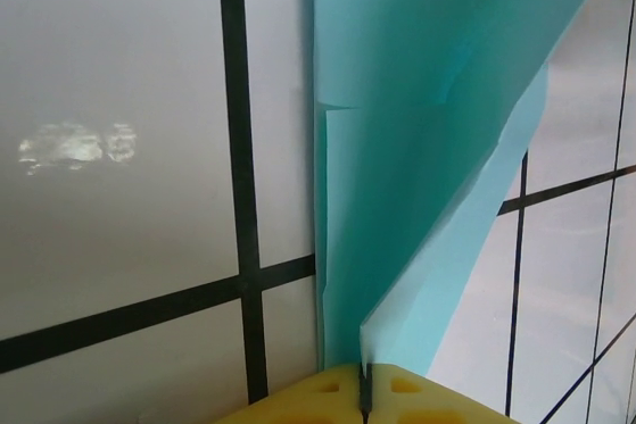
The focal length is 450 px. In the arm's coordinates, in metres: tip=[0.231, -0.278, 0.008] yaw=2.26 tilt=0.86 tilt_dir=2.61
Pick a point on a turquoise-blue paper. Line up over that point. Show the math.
Turquoise-blue paper: at (436, 38)
Spot straight below the gripper: (355, 380)
Error right in the image ≈ 0.021 m
Error up in the image ≈ 0.072 m
Image right, in the arm's axes = (cos(yaw), sin(yaw)) = (cos(2.26), sin(2.26)) = (-0.636, 0.772)
Image up, in the arm's axes = (-sin(yaw), cos(yaw)) = (-0.772, -0.636)
Move = error right * image right + error up * image up = 0.021 * (-0.636, 0.772) + 0.072 * (-0.772, -0.636) = (-0.069, -0.030) m
Target = tip + move = (0.231, -0.278) + (-0.069, -0.030) = (0.162, -0.308) m
Length of the move = sqrt((-0.069)^2 + (-0.030)^2) = 0.075 m
Lined up already (within 0.02 m)? 0.075 >= 0.02, so no
